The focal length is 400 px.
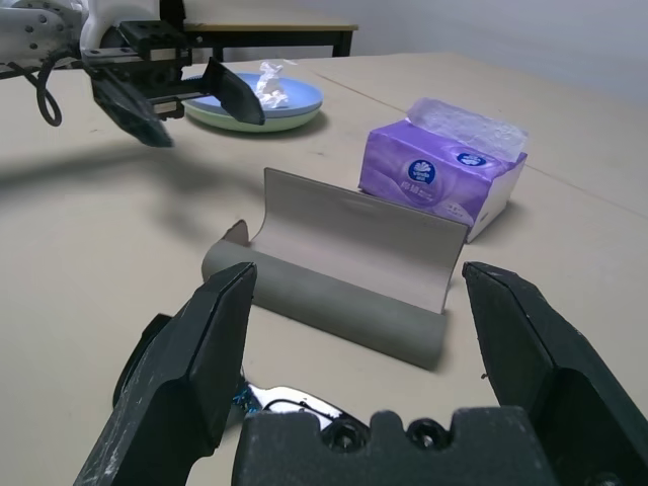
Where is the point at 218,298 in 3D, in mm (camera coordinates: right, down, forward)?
(-25, 14, 99)

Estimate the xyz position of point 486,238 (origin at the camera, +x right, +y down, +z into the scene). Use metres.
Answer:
(0.148, -0.004, 0.355)

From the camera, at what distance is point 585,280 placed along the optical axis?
319 mm

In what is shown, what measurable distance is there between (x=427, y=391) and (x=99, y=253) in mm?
231

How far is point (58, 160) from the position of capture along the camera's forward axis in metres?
0.377

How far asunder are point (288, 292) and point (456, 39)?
1.583 metres

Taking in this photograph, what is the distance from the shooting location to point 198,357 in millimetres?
82

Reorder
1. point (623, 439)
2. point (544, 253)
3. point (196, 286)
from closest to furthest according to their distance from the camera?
point (623, 439)
point (196, 286)
point (544, 253)

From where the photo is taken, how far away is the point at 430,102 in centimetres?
36.9

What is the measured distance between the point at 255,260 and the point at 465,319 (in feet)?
0.472

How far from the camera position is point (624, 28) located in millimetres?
1083

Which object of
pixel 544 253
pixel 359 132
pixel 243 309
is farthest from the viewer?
pixel 359 132

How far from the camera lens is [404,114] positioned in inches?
25.00

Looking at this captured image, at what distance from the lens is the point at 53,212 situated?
308mm

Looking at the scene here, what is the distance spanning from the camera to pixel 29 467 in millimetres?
162

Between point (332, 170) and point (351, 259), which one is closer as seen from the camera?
point (351, 259)

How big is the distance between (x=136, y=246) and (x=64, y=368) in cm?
10.6

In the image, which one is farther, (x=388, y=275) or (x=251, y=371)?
(x=388, y=275)

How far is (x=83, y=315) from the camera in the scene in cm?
23.0

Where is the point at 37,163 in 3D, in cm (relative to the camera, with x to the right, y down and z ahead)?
(-26.1, -7.3, 36.6)

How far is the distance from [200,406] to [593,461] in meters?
0.074

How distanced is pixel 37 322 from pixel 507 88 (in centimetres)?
96.5

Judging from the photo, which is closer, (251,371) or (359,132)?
(251,371)
